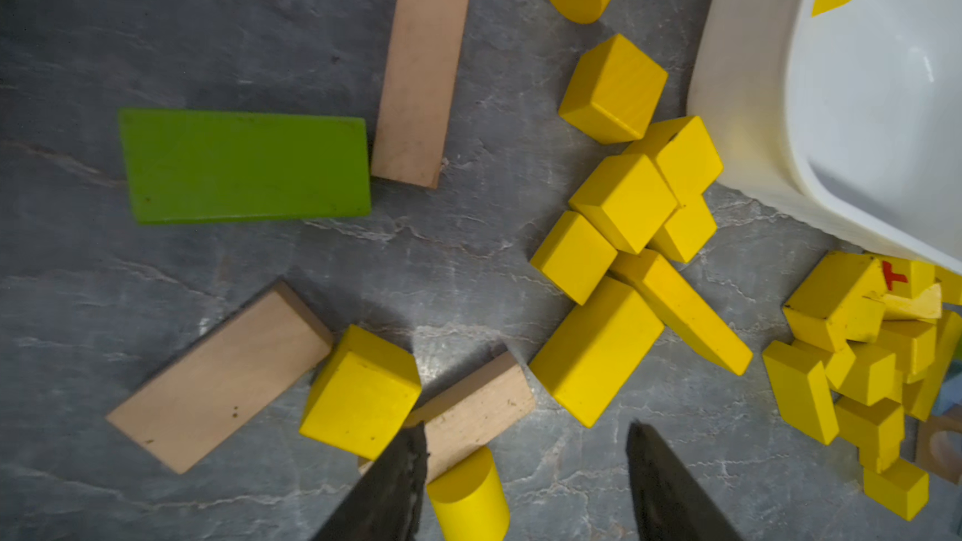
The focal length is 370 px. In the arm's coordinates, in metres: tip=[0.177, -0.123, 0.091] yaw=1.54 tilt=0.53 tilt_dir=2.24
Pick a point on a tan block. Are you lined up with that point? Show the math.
Tan block: pixel (475, 403)
Where the gripper would land: (445, 332)
Gap right in the picture ≈ 0.010 m
Gap up in the picture ≈ -0.027 m
Picture right, in the arm's axes = (cos(yaw), sin(yaw)) = (cos(1.54), sin(1.54)) = (0.031, 1.000)
Picture up, in the arm's axes = (-sin(yaw), cos(yaw)) = (-1.000, 0.031)
Move = gap right · picture right + gap up · picture up = 0.010 · (0.031, 1.000) + (-0.027) · (-1.000, 0.031) = (0.027, 0.009) m
Target = tip + move = (0.177, -0.123) + (0.027, 0.009) = (0.204, -0.114) m
Length of the move = √(0.027² + 0.009²) = 0.028 m
Lined up (within 0.02 m)? 0.028 ≥ 0.02, so no
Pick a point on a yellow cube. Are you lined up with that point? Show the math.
Yellow cube: pixel (359, 392)
Where the gripper would land: (445, 332)
Gap right in the picture ≈ -0.036 m
Gap up in the picture ≈ -0.004 m
Picture right, in the arm's axes = (cos(yaw), sin(yaw)) = (cos(1.54), sin(1.54)) = (0.031, 1.000)
Picture up, in the arm's axes = (-sin(yaw), cos(yaw)) = (-1.000, 0.031)
Move = gap right · picture right + gap up · picture up = -0.036 · (0.031, 1.000) + (-0.004) · (-1.000, 0.031) = (0.003, -0.036) m
Target = tip + move = (0.177, -0.123) + (0.003, -0.036) = (0.180, -0.159) m
Length of the move = √(0.003² + (-0.036)²) = 0.036 m
Lined up (within 0.02 m)? 0.036 ≥ 0.02, so no
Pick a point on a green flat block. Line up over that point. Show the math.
Green flat block: pixel (244, 166)
Where the gripper would land: (445, 332)
Gap right in the picture ≈ -0.063 m
Gap up in the picture ≈ 0.068 m
Picture right, in the arm's axes = (cos(yaw), sin(yaw)) = (cos(1.54), sin(1.54)) = (0.031, 1.000)
Picture up, in the arm's axes = (-sin(yaw), cos(yaw)) = (-1.000, 0.031)
Move = gap right · picture right + gap up · picture up = -0.063 · (0.031, 1.000) + 0.068 · (-1.000, 0.031) = (-0.070, -0.061) m
Target = tip + move = (0.177, -0.123) + (-0.070, -0.061) = (0.107, -0.184) m
Length of the move = √((-0.070)² + (-0.061)²) = 0.093 m
Lined up before the move (within 0.02 m)? 0.093 ≥ 0.02, so no
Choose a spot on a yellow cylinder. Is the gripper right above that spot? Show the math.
Yellow cylinder: pixel (470, 508)
Where the gripper would land: (445, 332)
Gap right in the picture ≈ 0.002 m
Gap up in the picture ≈ -0.060 m
Picture right, in the arm's axes = (cos(yaw), sin(yaw)) = (cos(1.54), sin(1.54)) = (0.031, 1.000)
Picture up, in the arm's axes = (-sin(yaw), cos(yaw)) = (-1.000, 0.031)
Move = gap right · picture right + gap up · picture up = 0.002 · (0.031, 1.000) + (-0.060) · (-1.000, 0.031) = (0.060, 0.000) m
Target = tip + move = (0.177, -0.123) + (0.060, 0.000) = (0.237, -0.123) m
Length of the move = √(0.060² + 0.000²) = 0.060 m
Lined up (within 0.02 m)? 0.060 ≥ 0.02, so no
